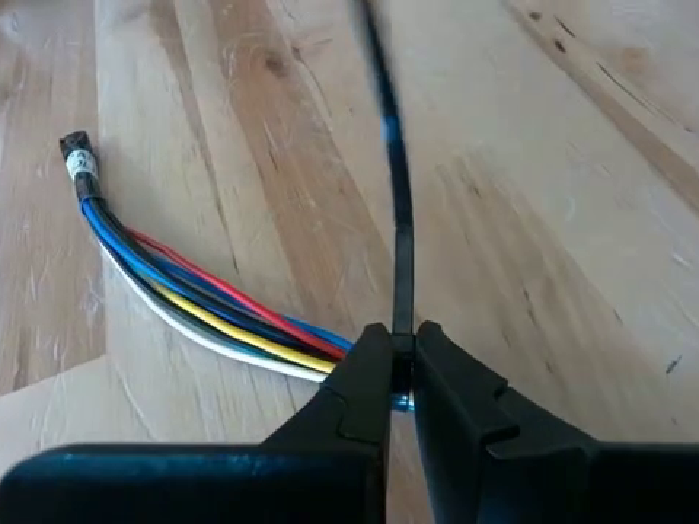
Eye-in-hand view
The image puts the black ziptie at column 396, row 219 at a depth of 141mm.
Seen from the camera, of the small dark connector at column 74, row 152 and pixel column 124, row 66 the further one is pixel column 124, row 66.
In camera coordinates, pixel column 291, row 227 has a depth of 149mm.
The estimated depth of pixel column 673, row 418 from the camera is 99mm.
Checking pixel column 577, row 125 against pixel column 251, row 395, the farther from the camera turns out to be pixel column 577, row 125.
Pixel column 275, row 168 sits 165mm from the camera.
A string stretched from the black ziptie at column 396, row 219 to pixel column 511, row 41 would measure 90mm.
